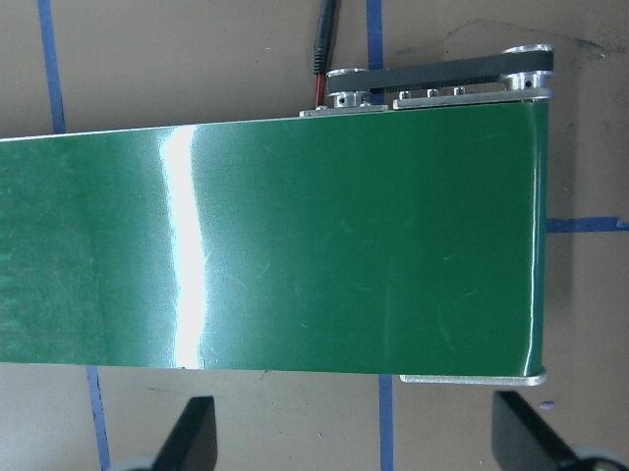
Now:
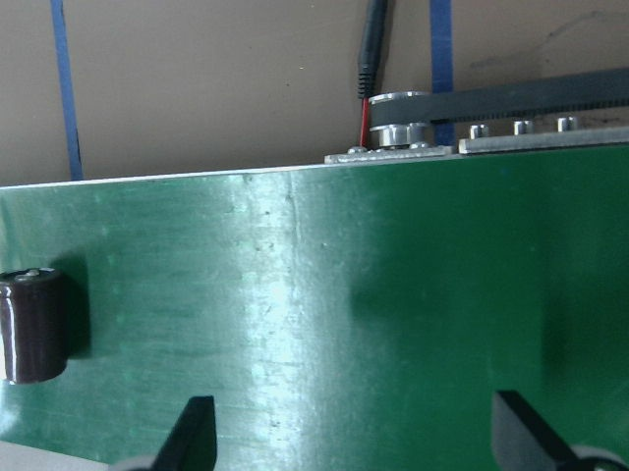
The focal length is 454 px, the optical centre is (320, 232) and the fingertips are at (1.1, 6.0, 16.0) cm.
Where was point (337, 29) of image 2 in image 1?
[297, 20]
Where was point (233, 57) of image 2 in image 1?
[210, 37]
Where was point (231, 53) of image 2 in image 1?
[208, 33]
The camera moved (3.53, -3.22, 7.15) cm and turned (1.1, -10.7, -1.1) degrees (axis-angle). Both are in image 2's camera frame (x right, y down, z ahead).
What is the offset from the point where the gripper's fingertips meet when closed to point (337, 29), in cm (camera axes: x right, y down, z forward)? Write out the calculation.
In image 1: (297, 20)
Lens distortion: small
Without the rotation = (297, 20) rotated by (-1.1, 10.7, 1.1) degrees = (386, 29)
Shift in x = 386 - 337 = 49 px
Pixels from centre = 386 - 320 = 66 px
Depth = (focal length * move right - pixels from centre * move ahead) / shift = (454 * 3.53 - 66 * 7.15) / 49 = (1602.62 - 471.9) / 49 = 1130.72 / 49 = 23.1 cm
Right of the camera = (x - centre x) * depth / focal length = (337 - 320) * 23.1 / 454 = 0.9 cm
Down from the camera = (y - centre y) * depth / focal length = (29 - 232) * 23.1 / 454 = -10.3 cm
Offset = (right, down, depth) - fingertips = (0.9, -10.3, 23.1) - (1.1, 6.0, 16.0) = (-0.2, -16.3, 7.1) cm
Would the fingertips close on that exact spot? no
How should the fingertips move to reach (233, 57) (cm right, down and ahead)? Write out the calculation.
In image 1: (210, 37)
Lens distortion: small
Without the rotation = (210, 37) rotated by (-1.1, 10.7, 1.1) degrees = (301, 51)
Shift in x = 301 - 233 = 68 px
Pixels from centre = 301 - 320 = -19 px
Depth = (focal length * move right - pixels from centre * move ahead) / shift = (454 * 3.53 - (-19) * 7.15) / 68 = (1602.62 - (-135.85)) / 68 = 1738.47 / 68 = 25.6 cm
Right of the camera = (x - centre x) * depth / focal length = (233 - 320) * 25.6 / 454 = -4.9 cm
Down from the camera = (y - centre y) * depth / focal length = (57 - 232) * 25.6 / 454 = -9.9 cm
Offset = (right, down, depth) - fingertips = (-4.9, -9.9, 25.6) - (1.1, 6.0, 16.0) = (-6.0, -15.9, 9.6) cm
Would the fingertips close on that exact spot? no
